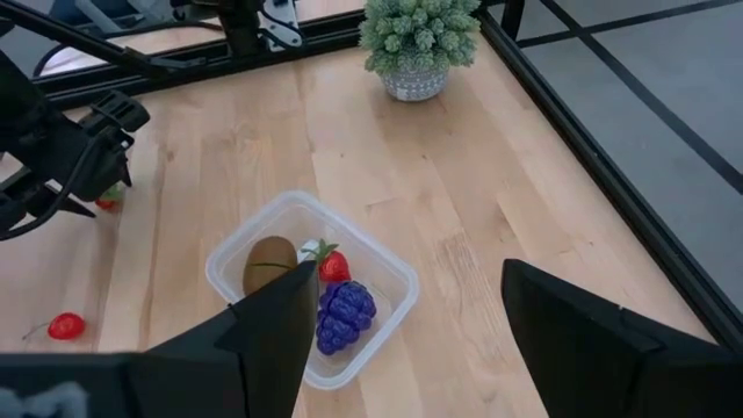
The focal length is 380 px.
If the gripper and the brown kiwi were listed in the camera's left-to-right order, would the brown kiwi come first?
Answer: yes
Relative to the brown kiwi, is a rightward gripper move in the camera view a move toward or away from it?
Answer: away from
